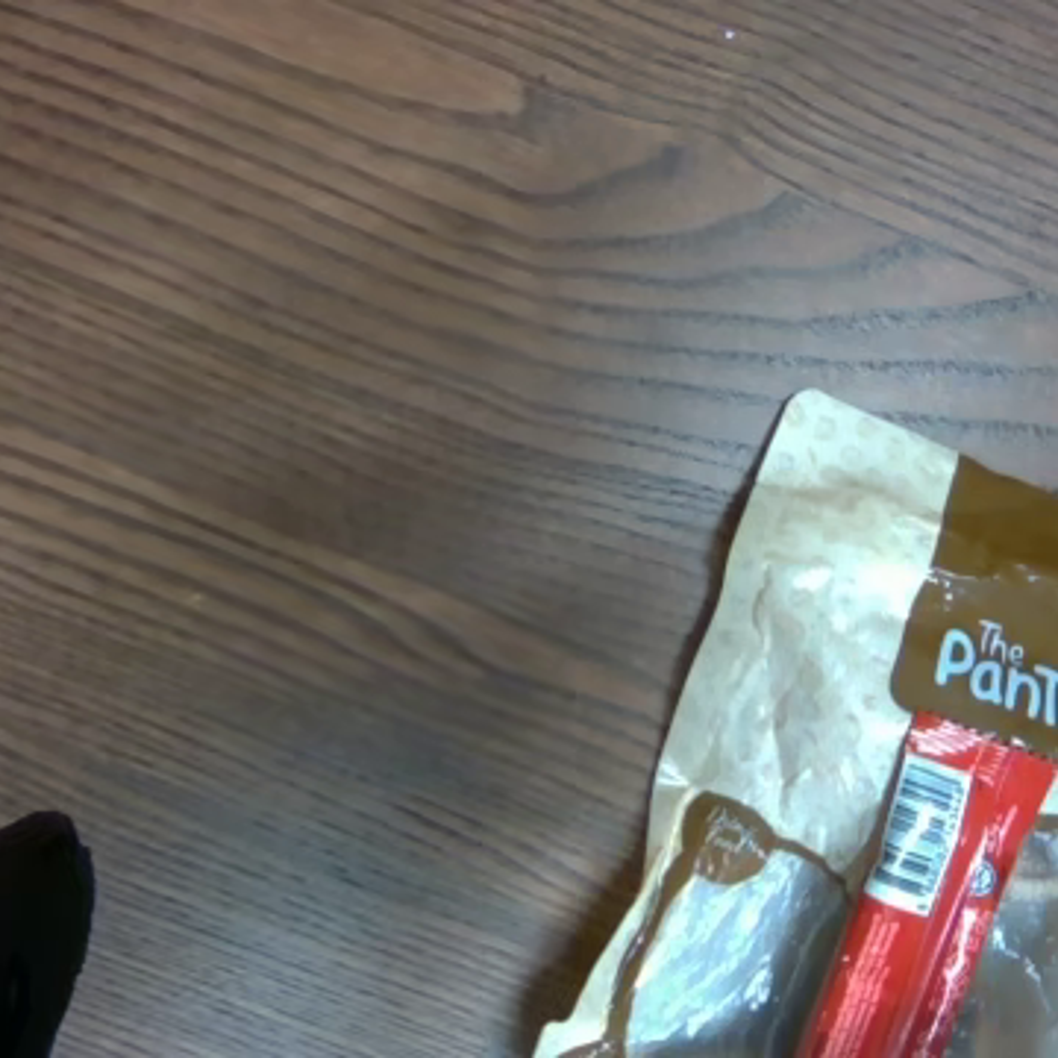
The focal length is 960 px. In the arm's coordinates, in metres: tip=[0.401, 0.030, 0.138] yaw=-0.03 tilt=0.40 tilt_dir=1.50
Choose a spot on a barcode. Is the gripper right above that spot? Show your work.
Barcode: pixel (933, 789)
Where the gripper would land: (564, 632)
Gap right in the picture: about 0.082 m
Gap up in the picture: about -0.030 m
Picture right, in the arm's axes = (cos(yaw), sin(yaw)) = (cos(-0.03), sin(-0.03)) = (1.000, -0.030)
Picture up, in the arm's axes = (-sin(yaw), cos(yaw)) = (0.030, 1.000)
Move = gap right * picture right + gap up * picture up = 0.082 * (1.000, -0.030) + (-0.030) * (0.030, 1.000) = (0.081, -0.032) m
Goal = tip + move = (0.401, 0.030) + (0.081, -0.032) = (0.482, -0.002) m
Length of the move = sqrt(0.081^2 + (-0.032)^2) = 0.087 m
Lined up (within 0.02 m)? 0.087 >= 0.02, so no
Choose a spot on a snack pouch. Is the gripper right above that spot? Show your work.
Snack pouch: pixel (944, 592)
Where the gripper would land: (564, 632)
Gap right in the picture: about 0.088 m
Gap up in the picture: about 0.013 m
Picture right, in the arm's axes = (cos(yaw), sin(yaw)) = (cos(-0.03), sin(-0.03)) = (1.000, -0.030)
Picture up, in the arm's axes = (-sin(yaw), cos(yaw)) = (0.030, 1.000)
Move = gap right * picture right + gap up * picture up = 0.088 * (1.000, -0.030) + 0.013 * (0.030, 1.000) = (0.088, 0.010) m
Goal = tip + move = (0.401, 0.030) + (0.088, 0.010) = (0.489, 0.040) m
Length of the move = sqrt(0.088^2 + 0.010^2) = 0.089 m
Lined up (within 0.02 m)? 0.089 >= 0.02, so no
